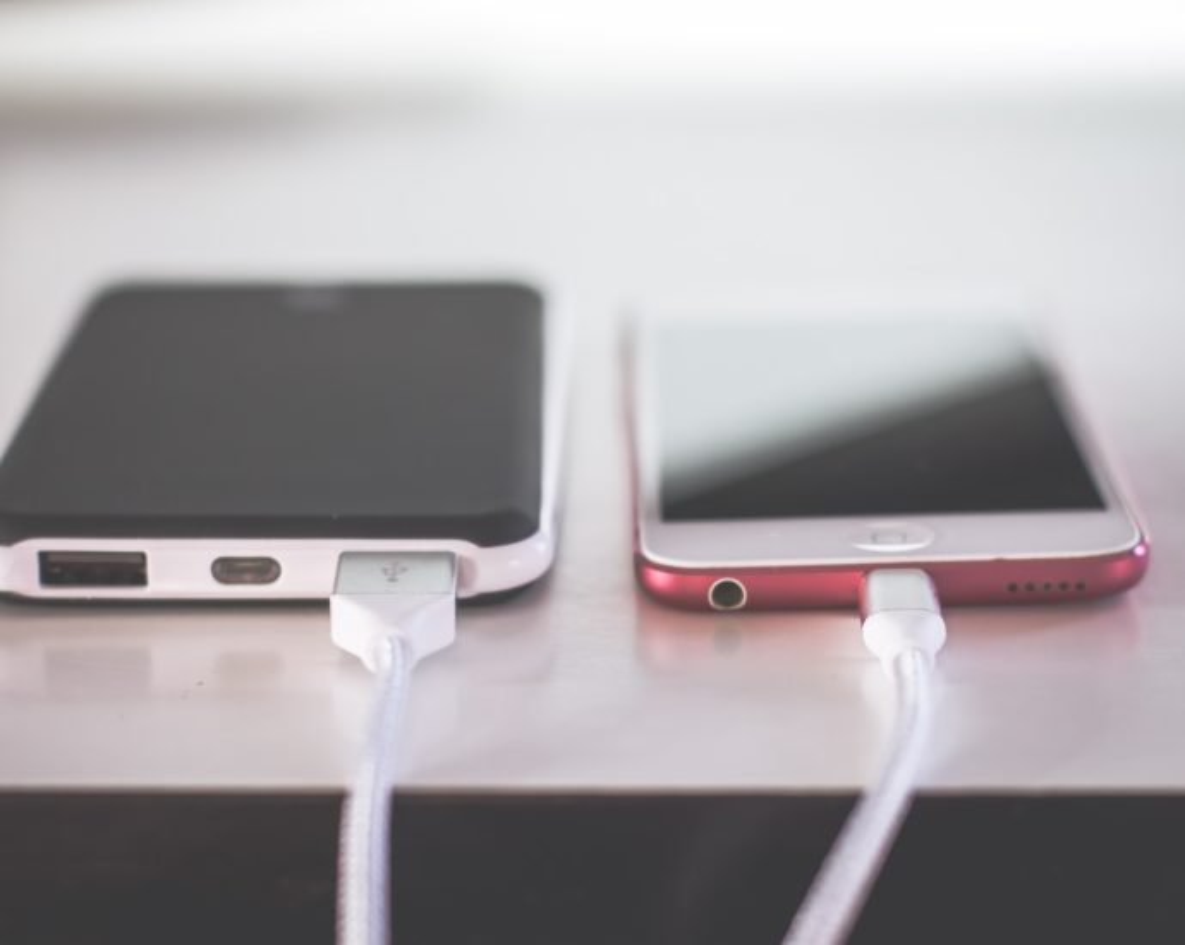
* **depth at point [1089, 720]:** 26 cm
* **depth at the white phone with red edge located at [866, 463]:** 29 cm
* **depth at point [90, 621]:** 27 cm
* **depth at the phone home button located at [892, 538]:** 28 cm
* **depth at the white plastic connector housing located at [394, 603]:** 27 cm
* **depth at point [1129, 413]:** 32 cm
